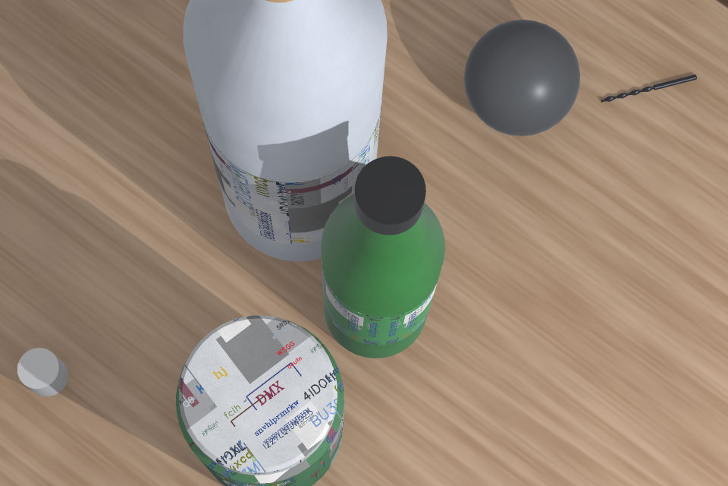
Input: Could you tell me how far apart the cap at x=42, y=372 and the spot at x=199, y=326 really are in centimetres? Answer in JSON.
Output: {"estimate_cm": 9.2}
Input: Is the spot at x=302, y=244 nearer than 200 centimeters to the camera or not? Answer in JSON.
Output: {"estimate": true}
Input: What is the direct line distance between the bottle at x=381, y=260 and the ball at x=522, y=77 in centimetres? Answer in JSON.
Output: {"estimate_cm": 19.1}
